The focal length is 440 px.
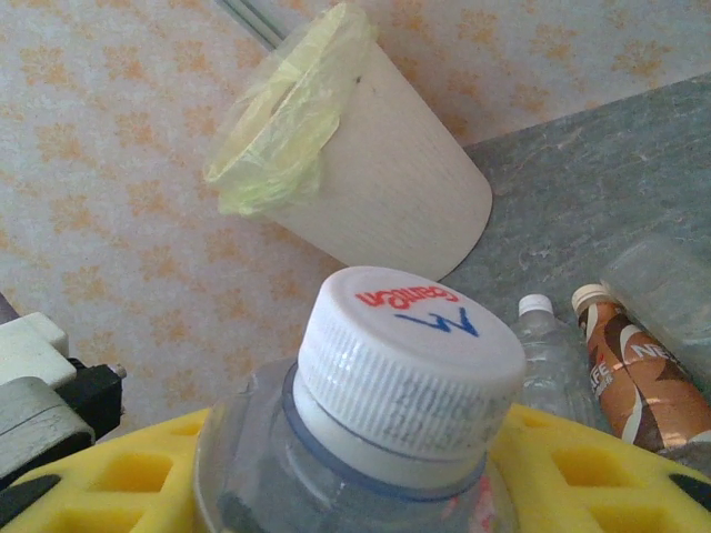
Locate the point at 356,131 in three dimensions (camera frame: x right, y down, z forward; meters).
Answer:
(-0.004, -0.134, 0.444)

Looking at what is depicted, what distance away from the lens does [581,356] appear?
0.375m

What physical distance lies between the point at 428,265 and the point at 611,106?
0.293 meters

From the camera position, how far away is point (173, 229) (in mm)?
631

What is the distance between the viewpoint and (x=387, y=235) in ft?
1.708

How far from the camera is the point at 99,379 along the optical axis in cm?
12.0

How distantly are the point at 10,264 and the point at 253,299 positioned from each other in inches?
12.41

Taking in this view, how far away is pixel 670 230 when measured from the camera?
38.2 cm

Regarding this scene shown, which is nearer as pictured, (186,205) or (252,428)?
(252,428)

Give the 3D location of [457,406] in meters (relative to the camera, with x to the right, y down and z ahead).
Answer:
(0.012, 0.018, 0.055)

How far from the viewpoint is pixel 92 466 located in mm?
67

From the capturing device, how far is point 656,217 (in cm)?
39.8

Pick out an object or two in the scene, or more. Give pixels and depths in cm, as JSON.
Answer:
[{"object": "white-capped bottle", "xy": [406, 355], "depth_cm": 5.5}]

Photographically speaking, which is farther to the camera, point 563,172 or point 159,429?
point 563,172

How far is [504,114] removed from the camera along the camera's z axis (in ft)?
2.091

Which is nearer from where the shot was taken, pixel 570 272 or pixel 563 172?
pixel 570 272

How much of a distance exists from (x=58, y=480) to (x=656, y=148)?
1.748ft

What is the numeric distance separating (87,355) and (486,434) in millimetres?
648
